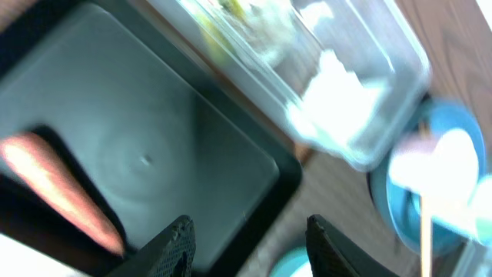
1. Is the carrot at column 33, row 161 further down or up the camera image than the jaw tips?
Up
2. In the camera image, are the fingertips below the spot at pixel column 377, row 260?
No
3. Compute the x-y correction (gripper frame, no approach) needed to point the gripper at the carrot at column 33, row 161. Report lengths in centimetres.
16.6 centimetres left and 2.8 centimetres down
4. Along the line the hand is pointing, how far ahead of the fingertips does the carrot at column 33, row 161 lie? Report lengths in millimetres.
About 93 millimetres
